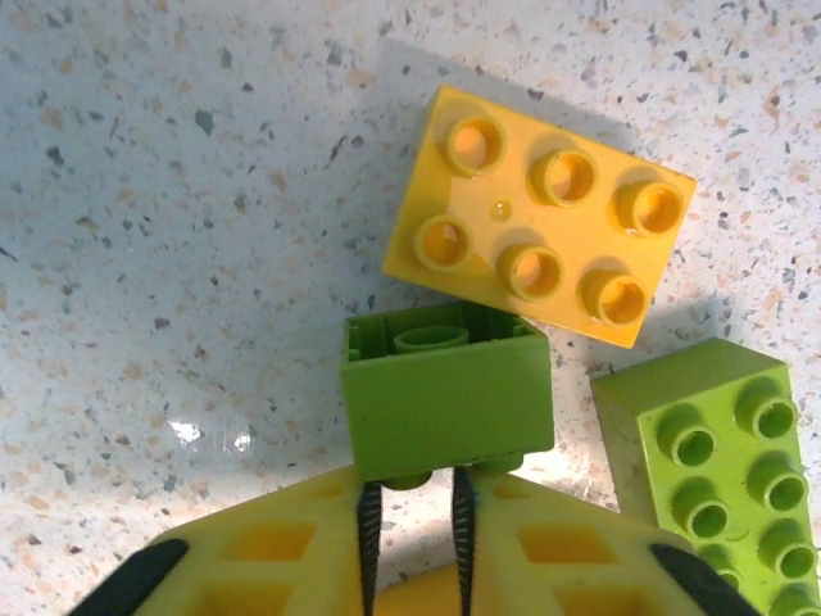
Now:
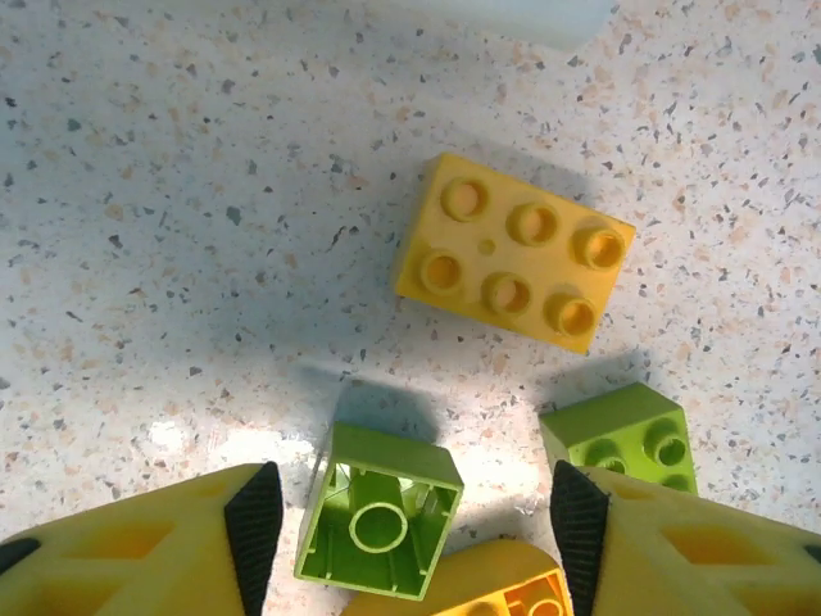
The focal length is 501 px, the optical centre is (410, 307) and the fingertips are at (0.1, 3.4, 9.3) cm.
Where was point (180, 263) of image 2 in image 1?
[138, 184]
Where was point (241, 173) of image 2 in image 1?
[212, 66]
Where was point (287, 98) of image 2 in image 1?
out of view
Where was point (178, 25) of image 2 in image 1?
out of view
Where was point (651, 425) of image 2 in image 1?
[744, 386]
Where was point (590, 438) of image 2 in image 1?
[665, 403]
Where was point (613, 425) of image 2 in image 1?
[694, 387]
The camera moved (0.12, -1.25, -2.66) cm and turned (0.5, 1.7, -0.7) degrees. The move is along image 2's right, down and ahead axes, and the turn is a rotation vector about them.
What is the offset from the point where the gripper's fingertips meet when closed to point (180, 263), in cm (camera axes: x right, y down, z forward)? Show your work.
Match in image 1: (138, 184)
Lens distortion: small
With the camera's turn undone = (138, 184) rotated by (-0.5, -1.7, 0.7) degrees = (121, 183)
Parallax in y = 183 − 263 = -80 px
Pixels from centre = 183 − 307 = -124 px
Depth = (focal length × move down − pixels from centre × move ahead) ÷ parallax = (501 × (-1.25) − (-124) × (-2.66)) ÷ (-80) = (-626.25 − 329.84) ÷ (-80) = -956.09 ÷ (-80) = 12.0 cm
Right of the camera = (x − centre x) × depth ÷ focal length = (180 − 410) × 12.0 ÷ 501 = -5.5 cm
Down from the camera = (y − centre y) × depth ÷ focal length = (263 − 307) × 12.0 ÷ 501 = -1.1 cm
Offset = (right, down, depth) − fingertips = (-5.5, -1.1, 12.0) − (0.1, 3.4, 9.3) = (-5.6, -4.5, 2.7) cm
Is that point where the fingertips would close? no
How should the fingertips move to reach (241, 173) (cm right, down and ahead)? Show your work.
Match in image 1: (212, 66)
Lens distortion: small
With the camera's turn undone = (212, 66) rotated by (-0.5, -1.7, 0.7) degrees = (198, 66)
Parallax in y = 66 − 173 = -107 px
Pixels from centre = 66 − 307 = -241 px
Depth = (focal length × move down − pixels from centre × move ahead) ÷ parallax = (501 × (-1.25) − (-241) × (-2.66)) ÷ (-107) = (-626.25 − 641.06) ÷ (-107) = -1267.31 ÷ (-107) = 11.8 cm
Right of the camera = (x − centre x) × depth ÷ focal length = (241 − 410) × 11.8 ÷ 501 = -4.0 cm
Down from the camera = (y − centre y) × depth ÷ focal length = (173 − 307) × 11.8 ÷ 501 = -3.2 cm
Offset = (right, down, depth) − fingertips = (-4.0, -3.2, 11.8) − (0.1, 3.4, 9.3) = (-4.1, -6.6, 2.5) cm
Is that point where the fingertips would close? no
